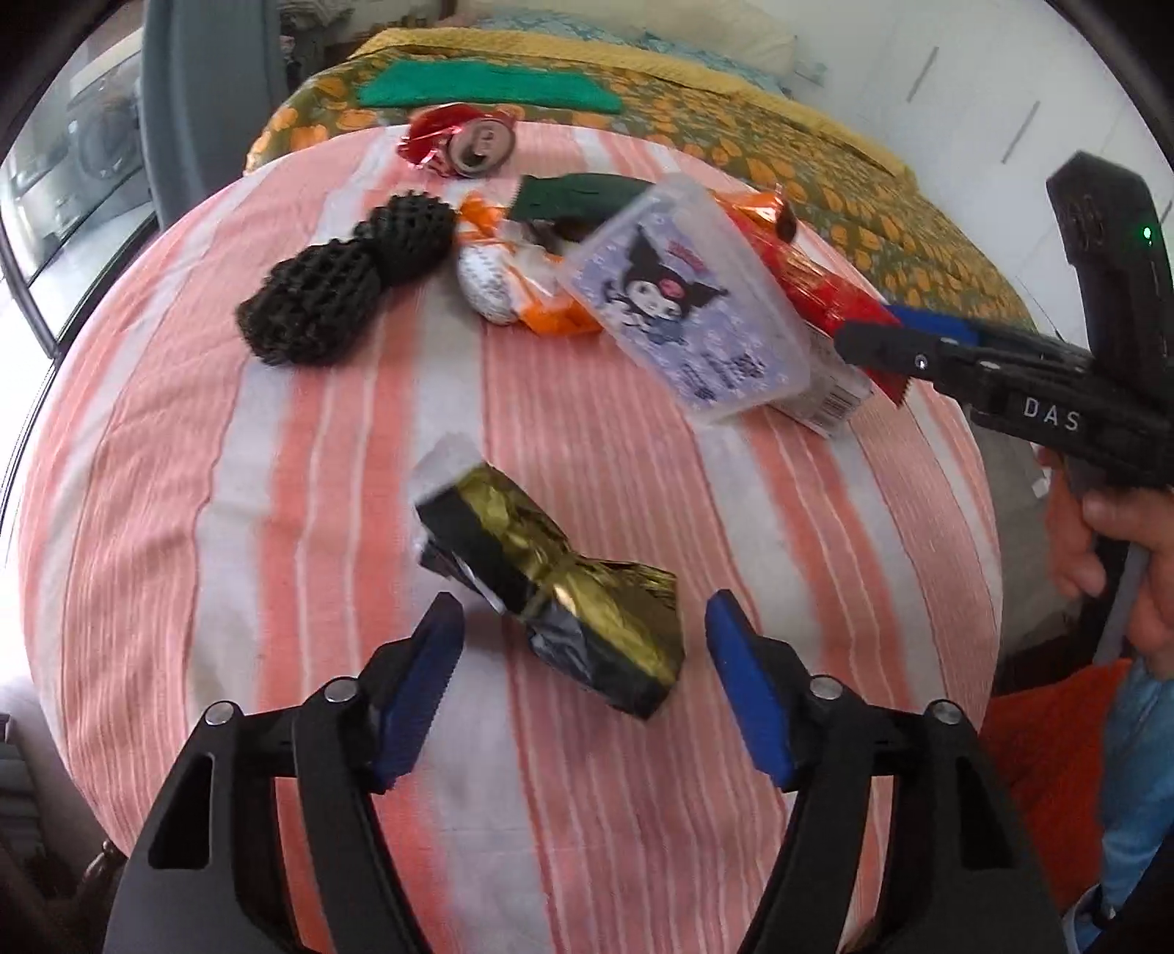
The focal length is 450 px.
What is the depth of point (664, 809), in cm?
11.2
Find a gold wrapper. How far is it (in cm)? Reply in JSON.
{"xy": [566, 588], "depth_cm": 10.3}
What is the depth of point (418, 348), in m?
0.176
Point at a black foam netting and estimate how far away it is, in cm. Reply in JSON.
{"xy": [331, 287], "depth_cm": 14.2}
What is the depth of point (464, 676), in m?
0.121
